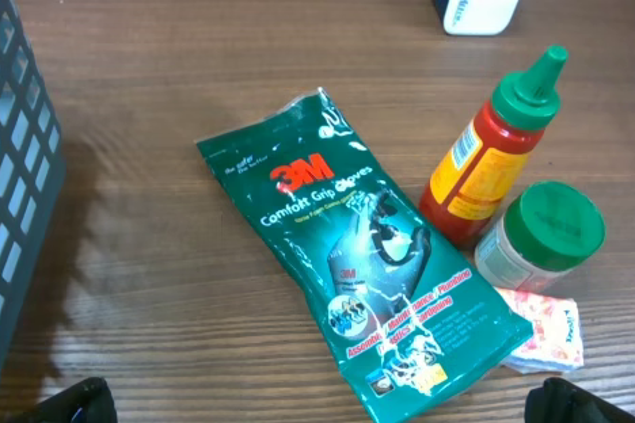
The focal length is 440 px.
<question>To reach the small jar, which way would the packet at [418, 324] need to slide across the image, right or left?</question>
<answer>right</answer>
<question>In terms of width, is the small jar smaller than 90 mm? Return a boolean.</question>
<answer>true</answer>
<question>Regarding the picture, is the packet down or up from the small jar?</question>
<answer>down</answer>
